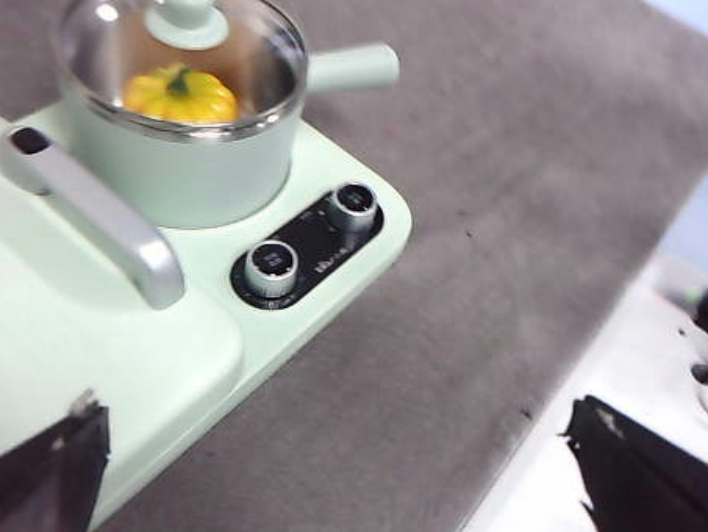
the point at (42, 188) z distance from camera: 0.410 m
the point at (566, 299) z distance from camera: 0.578 m
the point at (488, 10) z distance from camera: 0.819 m
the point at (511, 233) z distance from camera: 0.611 m
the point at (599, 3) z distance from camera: 0.881 m
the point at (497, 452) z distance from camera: 0.481 m
